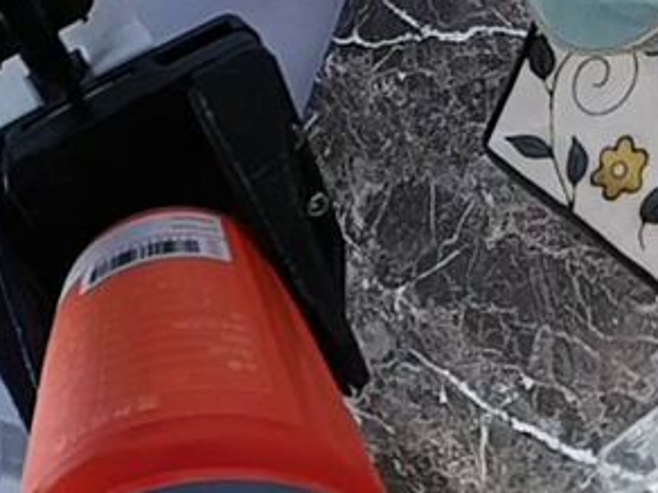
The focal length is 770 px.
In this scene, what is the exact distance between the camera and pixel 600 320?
0.401m

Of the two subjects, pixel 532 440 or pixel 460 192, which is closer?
pixel 532 440

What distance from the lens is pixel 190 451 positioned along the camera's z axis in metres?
0.081

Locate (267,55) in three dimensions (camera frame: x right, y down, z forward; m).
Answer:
(-0.014, -0.044, 0.176)

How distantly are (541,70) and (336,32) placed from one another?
279mm

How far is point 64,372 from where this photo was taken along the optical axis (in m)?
0.108

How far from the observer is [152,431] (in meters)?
0.084

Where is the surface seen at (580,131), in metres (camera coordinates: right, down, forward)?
(0.144, -0.063, 0.421)

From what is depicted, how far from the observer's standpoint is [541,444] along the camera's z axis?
1.362ft

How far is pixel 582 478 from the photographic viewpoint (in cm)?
38.6

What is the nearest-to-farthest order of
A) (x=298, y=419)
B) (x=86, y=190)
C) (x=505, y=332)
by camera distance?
(x=298, y=419) < (x=86, y=190) < (x=505, y=332)

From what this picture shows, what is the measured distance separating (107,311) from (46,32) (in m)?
0.073

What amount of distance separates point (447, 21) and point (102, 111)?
426 mm

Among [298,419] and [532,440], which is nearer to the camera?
[298,419]

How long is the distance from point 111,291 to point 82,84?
8.9 centimetres

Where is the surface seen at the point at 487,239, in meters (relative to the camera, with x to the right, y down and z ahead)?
(0.101, -0.004, 0.484)

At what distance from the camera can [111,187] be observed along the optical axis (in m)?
0.179

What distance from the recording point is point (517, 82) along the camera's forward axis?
0.461m

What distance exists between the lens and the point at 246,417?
87 mm

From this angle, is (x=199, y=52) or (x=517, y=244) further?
(x=517, y=244)

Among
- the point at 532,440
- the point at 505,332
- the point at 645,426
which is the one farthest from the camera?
the point at 505,332

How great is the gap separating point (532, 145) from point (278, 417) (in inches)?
15.29

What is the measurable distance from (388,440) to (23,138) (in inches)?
15.65
